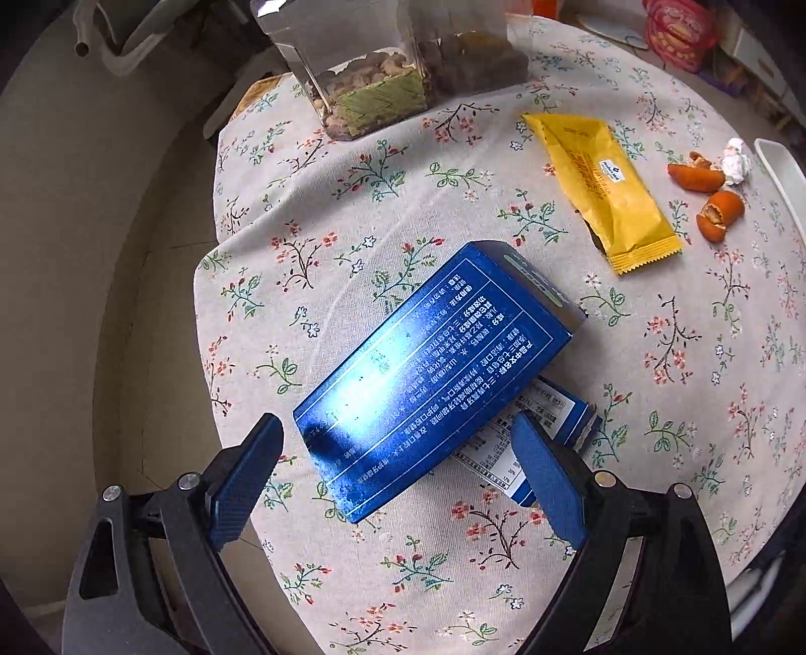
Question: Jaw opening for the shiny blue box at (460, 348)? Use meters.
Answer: 0.053 meters

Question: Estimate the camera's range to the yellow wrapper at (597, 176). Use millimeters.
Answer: 151 millimeters

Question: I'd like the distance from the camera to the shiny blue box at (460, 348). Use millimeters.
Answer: 108 millimeters

